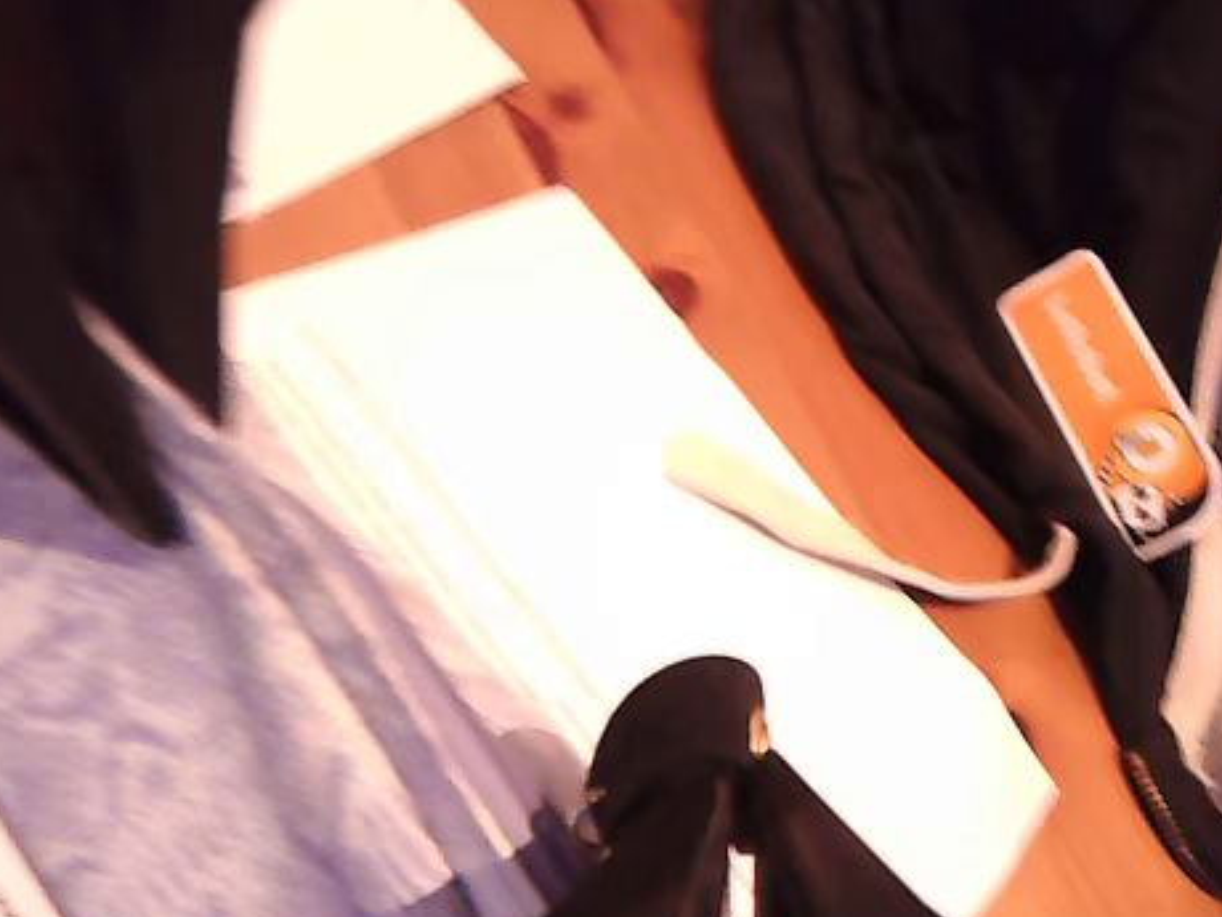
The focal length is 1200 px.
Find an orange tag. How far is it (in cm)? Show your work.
Location: (1117, 410)
Opposite edges: (1039, 272), (1192, 539)
Span in the image = sqrt((1192 - 1039)^2 + (539 - 272)^2) = 308 px
Real span ≈ 10.4 cm
Depth = focal length * real span / span in the image = 1200 * 10.4 / 308 = 40.5 cm
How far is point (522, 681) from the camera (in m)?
0.254
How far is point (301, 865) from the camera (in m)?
0.213
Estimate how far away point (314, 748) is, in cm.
22.4
